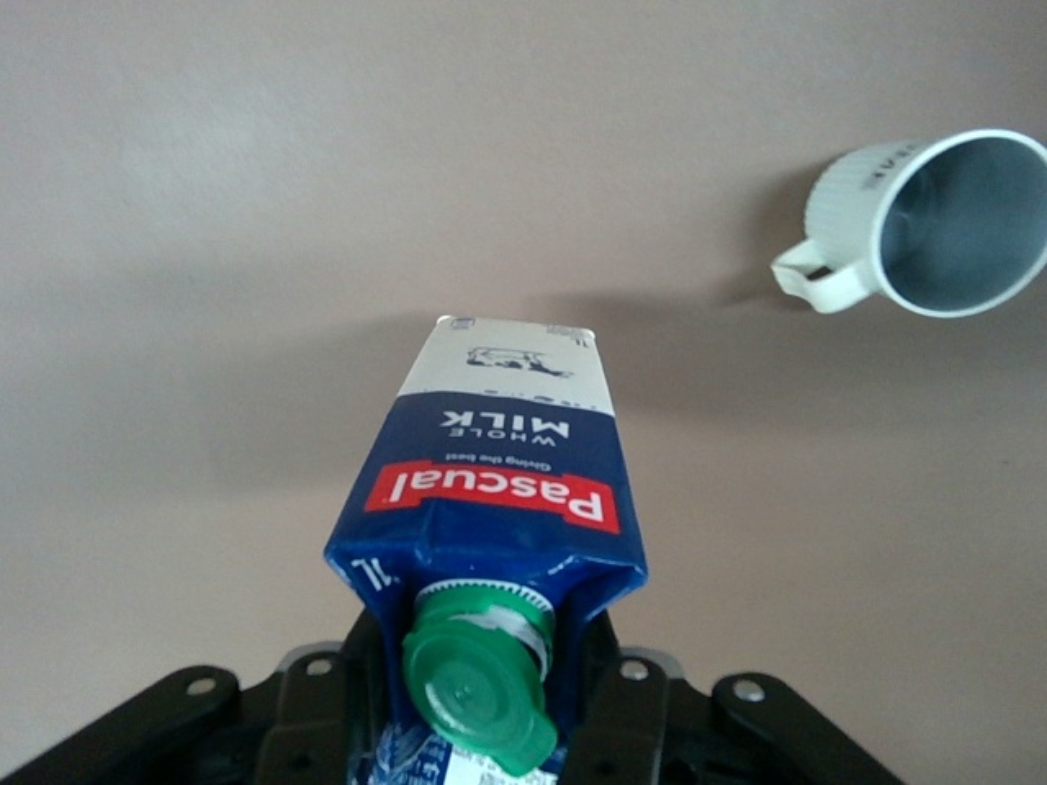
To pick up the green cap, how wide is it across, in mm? Somewhere near 28 mm.
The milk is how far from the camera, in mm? Estimated at 156 mm.
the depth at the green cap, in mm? It's about 123 mm away.
